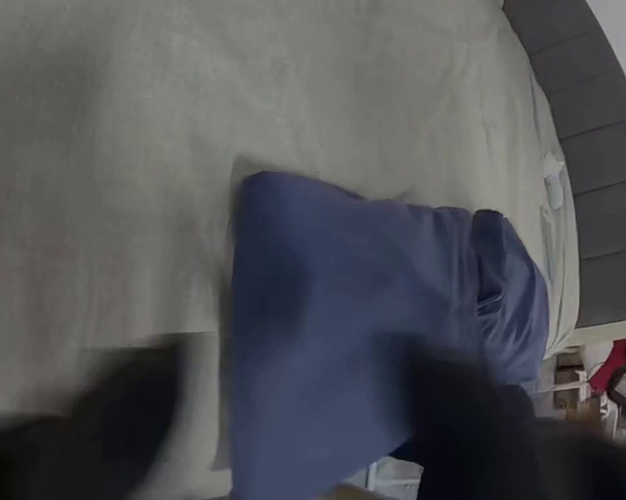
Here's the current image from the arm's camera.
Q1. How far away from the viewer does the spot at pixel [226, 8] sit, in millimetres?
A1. 152mm.

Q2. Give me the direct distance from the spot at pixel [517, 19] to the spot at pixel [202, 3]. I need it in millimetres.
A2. 1213mm.

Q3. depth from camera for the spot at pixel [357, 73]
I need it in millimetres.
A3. 223mm.

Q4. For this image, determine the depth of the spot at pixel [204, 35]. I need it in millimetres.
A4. 144mm.

